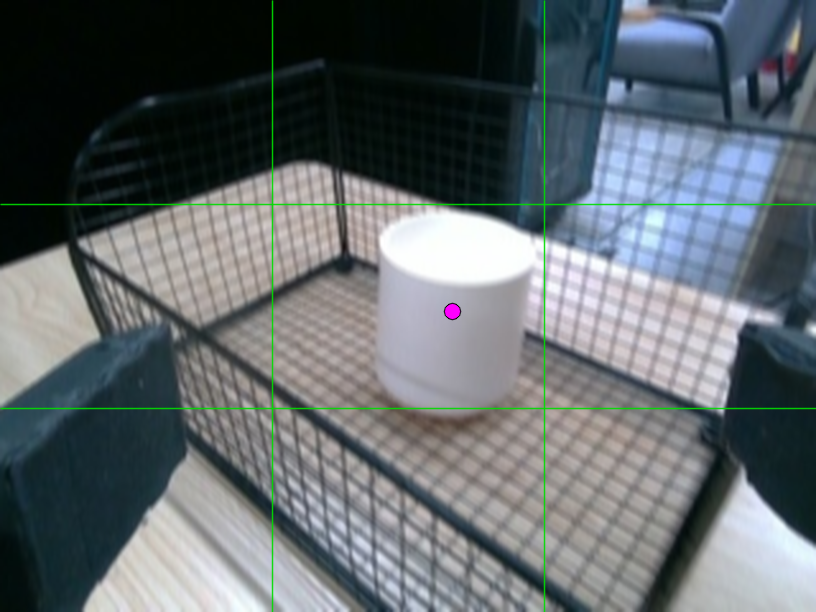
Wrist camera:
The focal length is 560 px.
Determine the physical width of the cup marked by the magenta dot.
It's about 0.075 metres across.
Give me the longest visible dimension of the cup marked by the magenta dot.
0.116 metres or so.
